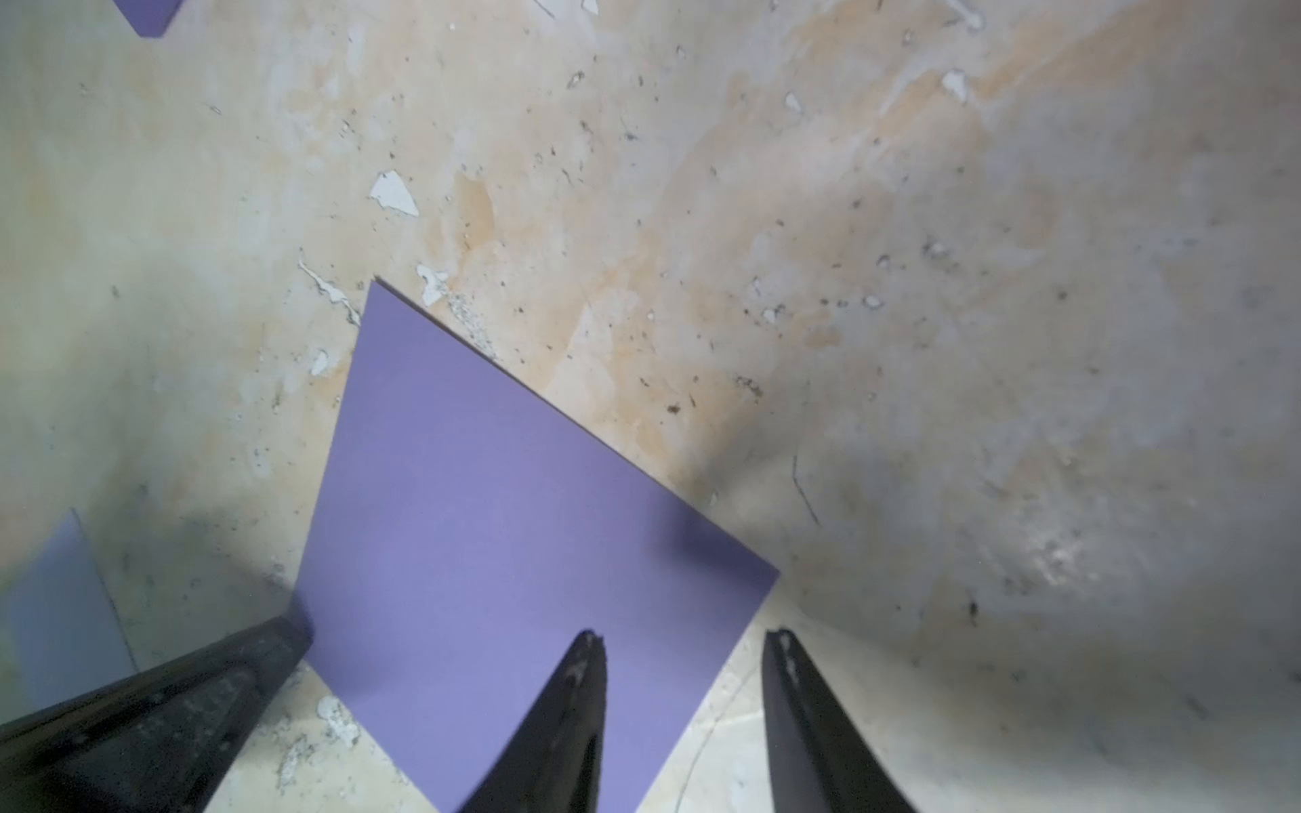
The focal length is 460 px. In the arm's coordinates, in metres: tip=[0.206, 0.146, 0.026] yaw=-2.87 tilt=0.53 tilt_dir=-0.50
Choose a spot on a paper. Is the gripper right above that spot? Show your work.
Paper: at (493, 521)
Going straight down, the gripper lands at: (705, 604)
Offset right in the image ≈ -0.067 m
Offset up in the image ≈ 0.010 m
Image right, in the arm's axes = (cos(yaw), sin(yaw)) = (cos(-2.87), sin(-2.87)) = (-0.963, -0.268)
Image up, in the arm's axes = (-sin(yaw), cos(yaw)) = (0.268, -0.963)
Move = offset right * image right + offset up * image up = -0.067 * (-0.963, -0.268) + 0.010 * (0.268, -0.963) = (0.067, 0.008) m
Goal = tip + move = (0.206, 0.146) + (0.067, 0.008) = (0.273, 0.154) m
Distance to move = sqrt(0.067^2 + 0.008^2) = 0.067 m
Lined up (within 0.02 m)? 0.067 >= 0.02, so no
